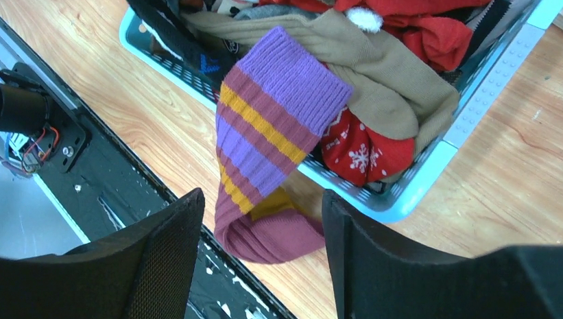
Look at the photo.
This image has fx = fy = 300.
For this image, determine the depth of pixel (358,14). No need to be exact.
around 0.19 m
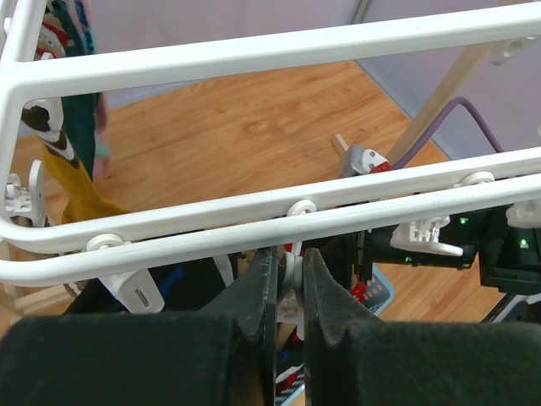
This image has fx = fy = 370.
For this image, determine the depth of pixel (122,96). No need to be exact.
around 0.72 m
